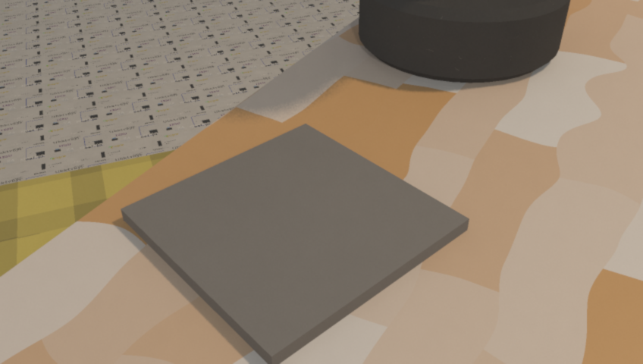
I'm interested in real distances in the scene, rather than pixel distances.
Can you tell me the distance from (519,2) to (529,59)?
2.6 cm

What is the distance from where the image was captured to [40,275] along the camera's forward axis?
0.626 ft

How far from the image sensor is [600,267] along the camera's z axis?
0.628 feet

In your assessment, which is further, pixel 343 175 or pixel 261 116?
pixel 261 116

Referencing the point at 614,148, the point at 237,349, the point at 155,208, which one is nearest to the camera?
the point at 237,349

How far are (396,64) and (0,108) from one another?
77.81 inches

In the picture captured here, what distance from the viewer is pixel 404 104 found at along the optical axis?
0.28 metres

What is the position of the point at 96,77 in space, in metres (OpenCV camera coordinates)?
(-0.767, -0.356, 2.126)

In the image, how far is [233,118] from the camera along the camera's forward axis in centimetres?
26.6

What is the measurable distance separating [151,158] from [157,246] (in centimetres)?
6.0

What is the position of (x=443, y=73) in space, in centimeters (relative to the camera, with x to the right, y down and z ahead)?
(5.6, -5.0, 28.6)

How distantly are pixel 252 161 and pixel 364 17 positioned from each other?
4.57 inches

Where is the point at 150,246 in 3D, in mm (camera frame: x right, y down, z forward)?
(-55, 21, 201)

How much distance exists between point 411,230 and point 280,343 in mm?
59

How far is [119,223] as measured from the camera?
210 mm

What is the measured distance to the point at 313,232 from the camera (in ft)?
0.65

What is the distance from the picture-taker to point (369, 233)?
0.20 metres

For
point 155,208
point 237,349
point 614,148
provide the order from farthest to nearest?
1. point 614,148
2. point 155,208
3. point 237,349

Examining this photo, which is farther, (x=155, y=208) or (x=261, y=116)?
(x=261, y=116)

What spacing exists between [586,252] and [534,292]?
27mm

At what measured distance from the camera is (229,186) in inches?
8.61

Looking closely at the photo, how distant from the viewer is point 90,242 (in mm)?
203

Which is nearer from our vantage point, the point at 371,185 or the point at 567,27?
the point at 371,185
